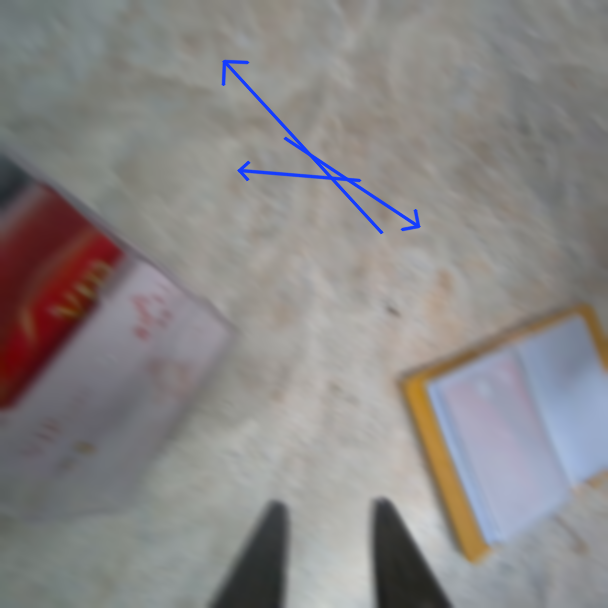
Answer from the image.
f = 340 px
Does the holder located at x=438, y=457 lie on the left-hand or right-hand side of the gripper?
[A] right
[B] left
A
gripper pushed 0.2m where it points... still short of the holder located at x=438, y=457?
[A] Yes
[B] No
B
